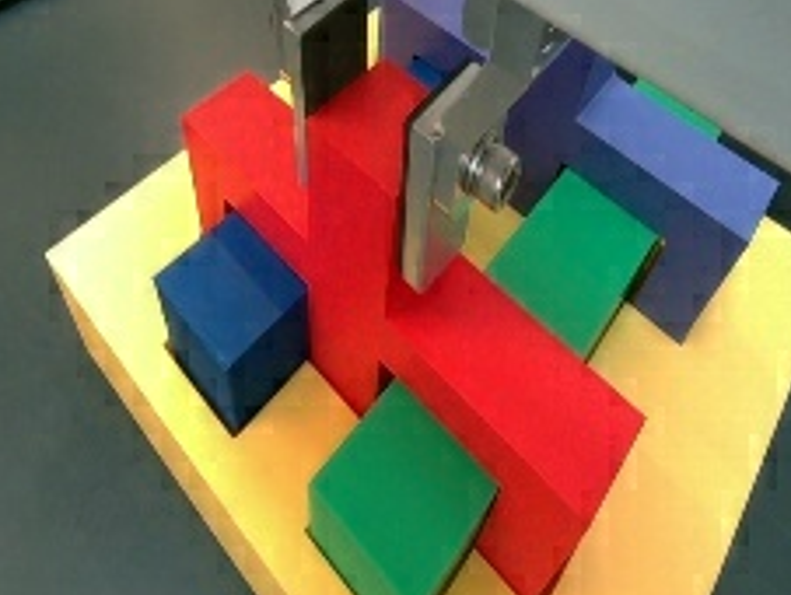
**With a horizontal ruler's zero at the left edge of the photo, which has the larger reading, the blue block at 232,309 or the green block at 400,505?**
the green block

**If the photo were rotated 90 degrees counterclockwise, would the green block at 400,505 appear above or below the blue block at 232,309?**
above

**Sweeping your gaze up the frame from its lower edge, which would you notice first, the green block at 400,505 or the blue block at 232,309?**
the green block

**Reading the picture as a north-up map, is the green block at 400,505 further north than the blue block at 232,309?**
no

